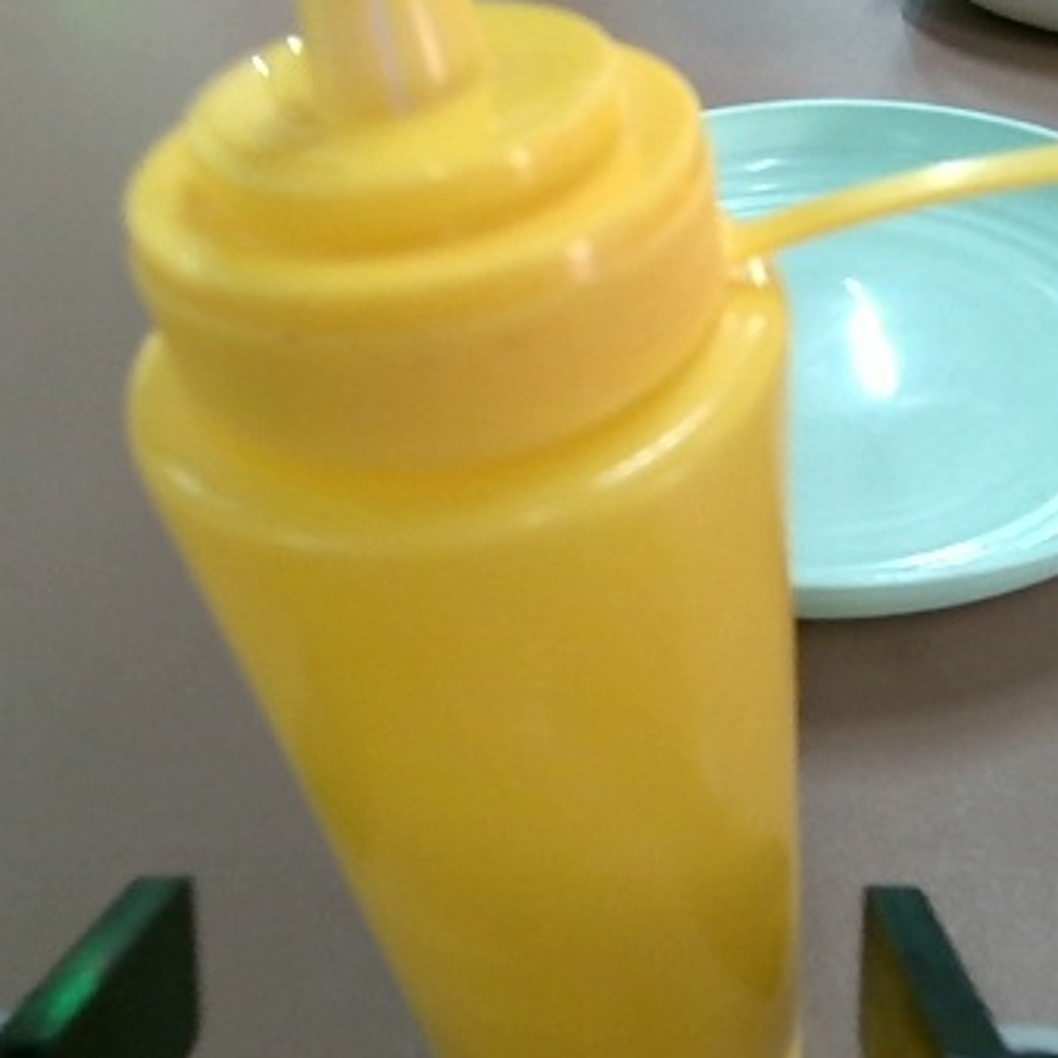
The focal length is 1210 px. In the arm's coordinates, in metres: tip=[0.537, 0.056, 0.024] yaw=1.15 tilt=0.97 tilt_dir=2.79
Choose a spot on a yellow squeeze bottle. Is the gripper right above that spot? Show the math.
Yellow squeeze bottle: at (457, 407)
Spot straight below the gripper: (539, 916)
Gap right in the picture ≈ 0.012 m (as if seen from straight overhead; perspective puts the point's pixel left of the landing spot)
Gap up in the picture ≈ -0.026 m (as if seen from straight overhead; perspective puts the point's pixel above the landing spot)
Picture right, in the arm's axes = (cos(yaw), sin(yaw)) = (cos(1.15), sin(1.15)) = (0.408, 0.913)
Picture up, in the arm's axes = (-sin(yaw), cos(yaw)) = (-0.913, 0.408)
Move = gap right × picture right + gap up × picture up = 0.012 × (0.408, 0.913) + (-0.026) × (-0.913, 0.408) = (0.029, 0.000) m
New position = tip + move = (0.537, 0.056) + (0.029, 0.000) = (0.566, 0.056) m
Length of the move = √(0.029² + 0.000²) = 0.029 m
Lined up (within 0.02 m)? 0.029 ≥ 0.02, so no
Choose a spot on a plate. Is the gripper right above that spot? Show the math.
Plate: at (1025, 369)
Spot straight below the gripper: (539, 916)
Gap right in the picture ≈ 0.106 m
Gap up in the picture ≈ 0.144 m
Picture right, in the arm's axes = (cos(yaw), sin(yaw)) = (cos(1.15), sin(1.15)) = (0.408, 0.913)
Picture up, in the arm's axes = (-sin(yaw), cos(yaw)) = (-0.913, 0.408)
Move = gap right × picture right + gap up × picture up = 0.106 × (0.408, 0.913) + 0.144 × (-0.913, 0.408) = (-0.088, 0.156) m
New position = tip + move = (0.537, 0.056) + (-0.088, 0.156) = (0.449, 0.212) m
Length of the move = √((-0.088)² + 0.156²) = 0.179 m
Lined up (within 0.02 m)? 0.179 ≥ 0.02, so no
